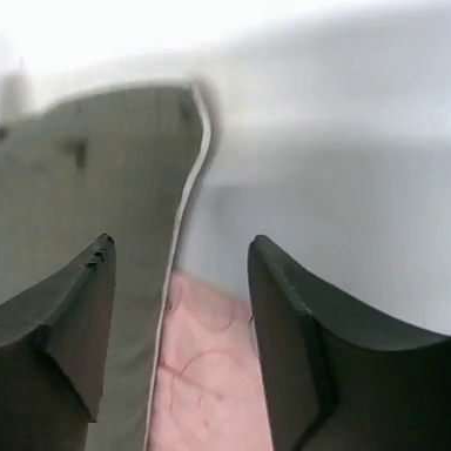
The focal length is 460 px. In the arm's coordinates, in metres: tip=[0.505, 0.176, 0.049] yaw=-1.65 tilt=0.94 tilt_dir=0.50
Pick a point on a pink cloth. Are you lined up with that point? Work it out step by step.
Pink cloth: pixel (209, 401)
Going straight down, the gripper lands at: (262, 216)
Error right in the image ≈ -0.029 m
Error up in the image ≈ -0.095 m
Image right, in the arm's axes = (cos(yaw), sin(yaw)) = (cos(-1.65), sin(-1.65)) = (-0.079, -0.997)
Image up, in the arm's axes = (-sin(yaw), cos(yaw)) = (0.997, -0.079)
Move = error right × image right + error up × image up = -0.029 × (-0.079, -0.997) + (-0.095) × (0.997, -0.079) = (-0.092, 0.036) m
New position = tip + move = (0.505, 0.176) + (-0.092, 0.036) = (0.413, 0.212) m
Distance to move = √((-0.092)² + 0.036²) = 0.099 m
Lined up (within 0.02 m)? 0.099 ≥ 0.02, so no
